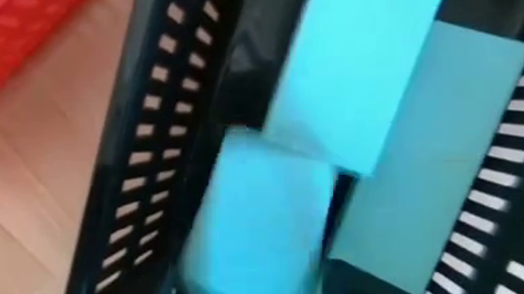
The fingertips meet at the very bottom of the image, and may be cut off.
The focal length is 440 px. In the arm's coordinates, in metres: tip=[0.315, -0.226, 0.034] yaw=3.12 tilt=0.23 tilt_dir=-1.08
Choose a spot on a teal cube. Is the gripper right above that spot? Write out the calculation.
Teal cube: pixel (259, 233)
Where the gripper would land: (243, 283)
Offset right in the image ≈ 0.004 m
Offset up in the image ≈ 0.013 m
Image right, in the arm's axes = (cos(yaw), sin(yaw)) = (cos(3.12), sin(3.12)) = (-1.000, 0.022)
Image up, in the arm's axes = (-sin(yaw), cos(yaw)) = (-0.022, -1.000)
Move = offset right * image right + offset up * image up = 0.004 * (-1.000, 0.022) + 0.013 * (-0.022, -1.000) = (-0.004, -0.013) m
New position = tip + move = (0.315, -0.226) + (-0.004, -0.013) = (0.311, -0.239) m
Distance to move = sqrt((-0.004)^2 + (-0.013)^2) = 0.014 m
Lined up (within 0.02 m)? 0.014 < 0.02, so yes
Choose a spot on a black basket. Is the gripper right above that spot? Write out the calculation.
Black basket: pixel (163, 145)
Where the gripper would land: (243, 283)
Offset right in the image ≈ -0.024 m
Offset up in the image ≈ 0.033 m
Image right, in the arm's axes = (cos(yaw), sin(yaw)) = (cos(3.12), sin(3.12)) = (-1.000, 0.022)
Image up, in the arm's axes = (-sin(yaw), cos(yaw)) = (-0.022, -1.000)
Move = offset right * image right + offset up * image up = -0.024 * (-1.000, 0.022) + 0.033 * (-0.022, -1.000) = (0.023, -0.034) m
New position = tip + move = (0.315, -0.226) + (0.023, -0.034) = (0.338, -0.260) m
Distance to move = sqrt(0.023^2 + (-0.034)^2) = 0.041 m
Lined up (within 0.02 m)? 0.041 >= 0.02, so no
